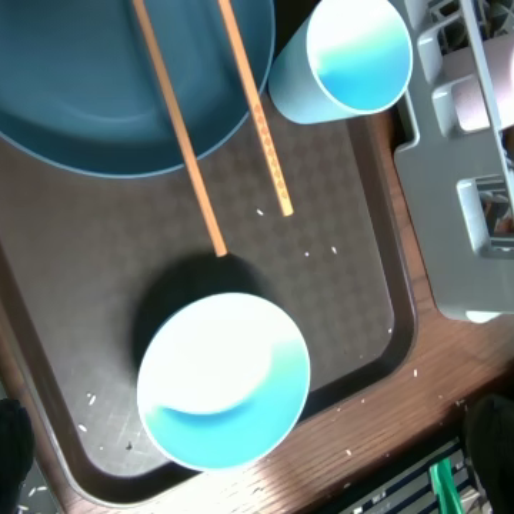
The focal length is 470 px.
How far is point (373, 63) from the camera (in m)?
0.312
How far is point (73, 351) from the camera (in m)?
0.314
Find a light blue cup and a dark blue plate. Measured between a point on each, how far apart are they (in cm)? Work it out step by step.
Light blue cup: at (237, 327), depth ≈ 34.3 cm
Dark blue plate: at (40, 62), depth ≈ 29.3 cm
Gap in the image plane ≈ 21.5 cm
Depth gap = 34.3 − 29.3 = 5.0 cm
Distance = √(gap in the image plane² + depth gap²) = √(21.5² + 5.0²) = 22.1 cm
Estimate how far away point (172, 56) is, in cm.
32.3
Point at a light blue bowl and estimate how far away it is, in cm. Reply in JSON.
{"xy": [209, 441], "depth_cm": 32.9}
